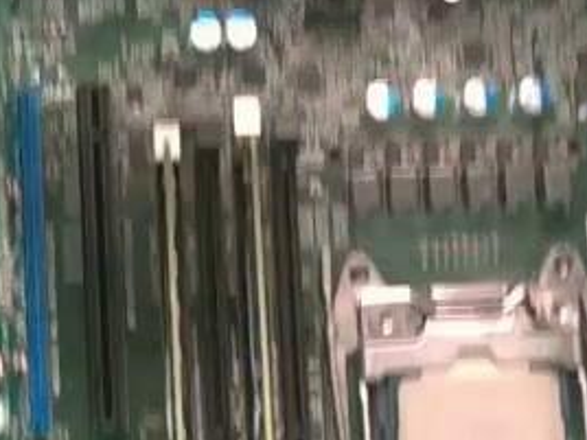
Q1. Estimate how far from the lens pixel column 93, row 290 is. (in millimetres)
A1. 224

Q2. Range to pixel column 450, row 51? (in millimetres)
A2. 245

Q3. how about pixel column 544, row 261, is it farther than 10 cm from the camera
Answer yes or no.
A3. Yes

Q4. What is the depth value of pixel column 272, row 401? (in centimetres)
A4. 22.5

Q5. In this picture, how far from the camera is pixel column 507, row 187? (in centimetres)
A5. 23.5

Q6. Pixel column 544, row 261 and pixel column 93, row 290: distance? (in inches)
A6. 4.8

